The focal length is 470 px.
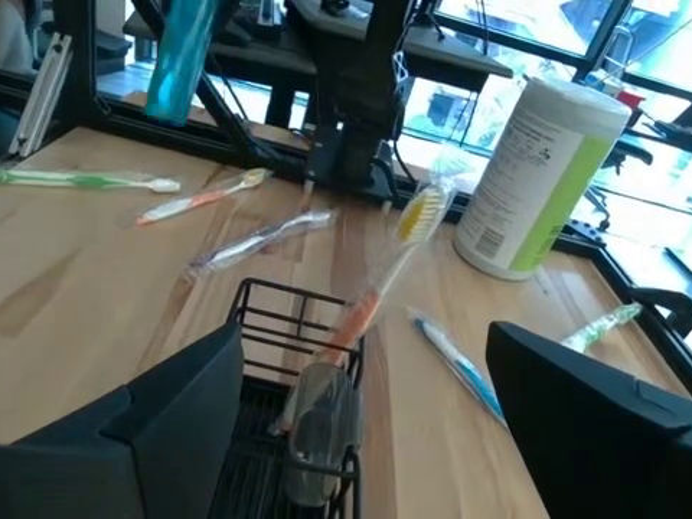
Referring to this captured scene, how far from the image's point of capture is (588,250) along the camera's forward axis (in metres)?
0.672

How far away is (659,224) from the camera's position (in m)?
3.435

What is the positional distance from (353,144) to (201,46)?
0.397 meters

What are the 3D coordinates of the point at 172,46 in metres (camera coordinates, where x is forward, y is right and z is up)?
(0.218, -0.083, 0.102)

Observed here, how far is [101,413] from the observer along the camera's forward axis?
0.206 feet

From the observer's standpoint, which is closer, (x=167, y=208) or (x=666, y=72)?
(x=167, y=208)

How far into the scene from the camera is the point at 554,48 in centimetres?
329.7

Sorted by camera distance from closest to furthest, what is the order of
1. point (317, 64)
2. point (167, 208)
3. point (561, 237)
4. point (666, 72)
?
point (167, 208)
point (561, 237)
point (317, 64)
point (666, 72)

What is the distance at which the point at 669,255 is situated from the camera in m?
3.266

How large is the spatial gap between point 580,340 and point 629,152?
10.357ft

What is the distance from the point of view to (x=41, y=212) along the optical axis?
0.421m

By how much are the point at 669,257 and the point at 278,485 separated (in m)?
3.747

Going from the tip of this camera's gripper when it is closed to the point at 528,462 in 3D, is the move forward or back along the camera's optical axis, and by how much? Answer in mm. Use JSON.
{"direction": "back", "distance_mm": 18}

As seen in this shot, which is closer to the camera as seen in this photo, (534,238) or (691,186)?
(534,238)

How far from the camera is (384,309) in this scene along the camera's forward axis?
0.449 meters

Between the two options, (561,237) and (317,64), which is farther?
(317,64)

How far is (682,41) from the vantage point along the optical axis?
10.749 ft

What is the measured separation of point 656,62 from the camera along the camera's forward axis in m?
3.343

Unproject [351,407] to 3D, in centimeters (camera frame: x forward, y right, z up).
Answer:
(22.8, 0.2, -7.2)

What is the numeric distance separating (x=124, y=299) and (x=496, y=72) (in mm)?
980

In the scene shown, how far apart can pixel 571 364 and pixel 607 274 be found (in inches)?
24.99

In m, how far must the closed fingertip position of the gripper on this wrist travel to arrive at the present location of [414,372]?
0.294

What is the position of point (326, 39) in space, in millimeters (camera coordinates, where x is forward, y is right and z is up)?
(880, -37, 418)

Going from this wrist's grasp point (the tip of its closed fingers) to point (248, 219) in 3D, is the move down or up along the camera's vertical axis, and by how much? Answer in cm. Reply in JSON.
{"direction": "up", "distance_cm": 6.2}

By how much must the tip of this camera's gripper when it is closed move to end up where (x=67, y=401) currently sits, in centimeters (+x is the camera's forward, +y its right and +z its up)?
(17.2, -18.0, -7.0)

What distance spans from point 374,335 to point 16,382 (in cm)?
26.6

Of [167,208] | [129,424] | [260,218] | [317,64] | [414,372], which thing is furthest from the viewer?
[317,64]
